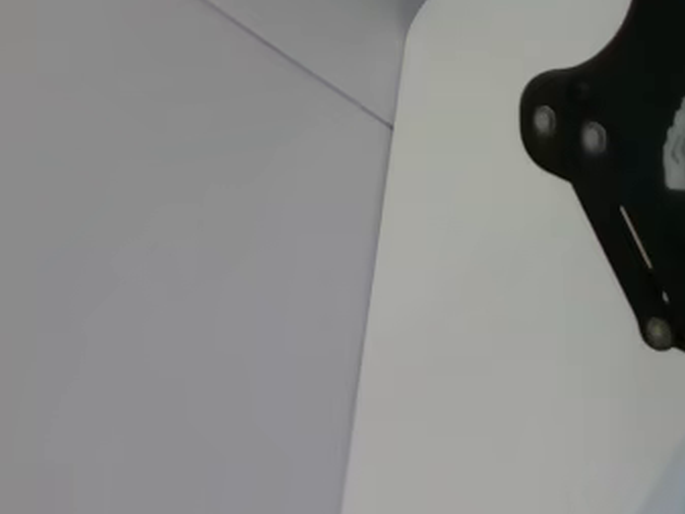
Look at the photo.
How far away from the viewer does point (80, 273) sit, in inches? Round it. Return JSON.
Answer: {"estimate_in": 19}
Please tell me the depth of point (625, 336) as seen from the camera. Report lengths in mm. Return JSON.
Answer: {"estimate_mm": 370}
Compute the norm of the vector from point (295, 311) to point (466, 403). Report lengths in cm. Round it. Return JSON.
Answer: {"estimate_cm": 11}
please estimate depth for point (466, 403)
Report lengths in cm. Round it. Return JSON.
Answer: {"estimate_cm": 45}
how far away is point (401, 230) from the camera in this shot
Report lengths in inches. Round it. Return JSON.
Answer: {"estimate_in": 22}
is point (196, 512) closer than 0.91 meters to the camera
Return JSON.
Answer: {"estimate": true}
